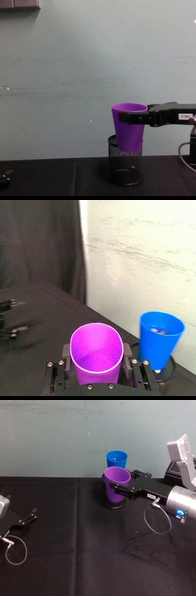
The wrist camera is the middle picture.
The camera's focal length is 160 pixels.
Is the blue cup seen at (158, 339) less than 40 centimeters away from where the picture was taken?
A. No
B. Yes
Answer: B
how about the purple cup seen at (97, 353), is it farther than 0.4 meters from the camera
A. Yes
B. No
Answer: B
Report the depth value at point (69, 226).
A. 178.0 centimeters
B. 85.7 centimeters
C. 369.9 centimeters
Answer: B
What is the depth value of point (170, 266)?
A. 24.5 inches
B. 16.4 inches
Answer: A
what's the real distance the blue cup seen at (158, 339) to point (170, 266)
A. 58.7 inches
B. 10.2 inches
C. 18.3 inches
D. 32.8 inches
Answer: C
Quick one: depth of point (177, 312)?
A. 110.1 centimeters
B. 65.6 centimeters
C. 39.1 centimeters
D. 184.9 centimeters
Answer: B
